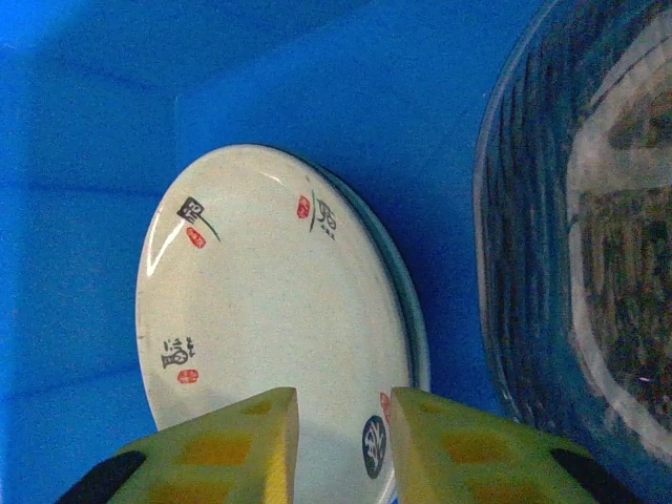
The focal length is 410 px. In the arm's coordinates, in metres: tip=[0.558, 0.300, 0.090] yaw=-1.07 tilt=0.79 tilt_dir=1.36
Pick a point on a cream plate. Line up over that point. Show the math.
Cream plate: at (263, 305)
Spot straight below the gripper: (414, 375)
Error right in the picture ≈ -0.073 m
Error up in the picture ≈ 0.016 m
Picture right, in the arm's axes = (cos(yaw), sin(yaw)) = (cos(-1.07), sin(-1.07)) = (0.480, -0.877)
Picture up, in the arm's axes = (-sin(yaw), cos(yaw)) = (0.877, 0.480)
Move = error right · picture right + error up · picture up = -0.073 · (0.480, -0.877) + 0.016 · (0.877, 0.480) = (-0.021, 0.072) m
Target = tip + move = (0.558, 0.300) + (-0.021, 0.072) = (0.537, 0.372) m
Distance to move = √((-0.021)² + 0.072²) = 0.075 m
Lined up already (within 0.02 m)? 0.075 ≥ 0.02, so no
